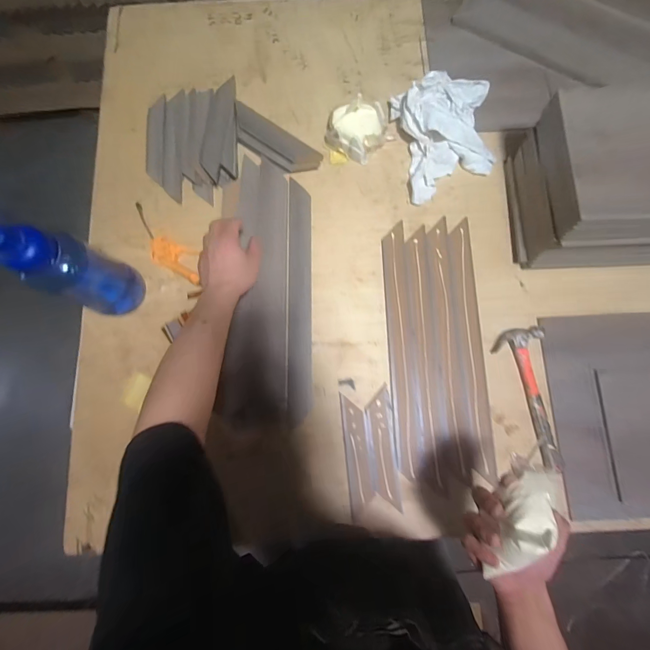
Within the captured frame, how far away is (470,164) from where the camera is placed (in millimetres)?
712

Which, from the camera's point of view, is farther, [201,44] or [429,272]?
[201,44]

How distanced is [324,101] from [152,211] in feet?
1.511

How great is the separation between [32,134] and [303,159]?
1937mm

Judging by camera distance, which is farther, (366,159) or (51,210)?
(51,210)

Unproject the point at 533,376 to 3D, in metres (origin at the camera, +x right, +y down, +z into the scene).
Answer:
(0.402, 0.101, 0.637)

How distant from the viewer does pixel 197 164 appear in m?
0.691

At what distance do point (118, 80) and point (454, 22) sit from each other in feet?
2.656

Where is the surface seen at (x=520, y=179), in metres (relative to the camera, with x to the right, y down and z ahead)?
(0.396, -0.296, 0.669)

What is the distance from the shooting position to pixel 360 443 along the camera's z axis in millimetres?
615

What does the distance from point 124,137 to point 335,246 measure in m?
0.536

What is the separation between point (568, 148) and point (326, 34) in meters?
0.624

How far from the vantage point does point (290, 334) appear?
65.9 centimetres

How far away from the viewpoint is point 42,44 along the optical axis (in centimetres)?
133.7

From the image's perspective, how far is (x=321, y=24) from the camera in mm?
798

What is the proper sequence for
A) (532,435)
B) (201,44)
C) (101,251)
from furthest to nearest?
(201,44), (101,251), (532,435)

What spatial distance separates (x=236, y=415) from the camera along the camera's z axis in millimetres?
609

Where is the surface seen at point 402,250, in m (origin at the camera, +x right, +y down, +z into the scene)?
(0.161, -0.155, 0.686)

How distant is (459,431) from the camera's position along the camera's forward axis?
24.31 inches

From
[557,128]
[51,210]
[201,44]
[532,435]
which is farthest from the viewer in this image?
[51,210]

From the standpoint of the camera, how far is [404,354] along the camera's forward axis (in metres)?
0.648

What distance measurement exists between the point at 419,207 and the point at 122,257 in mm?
636
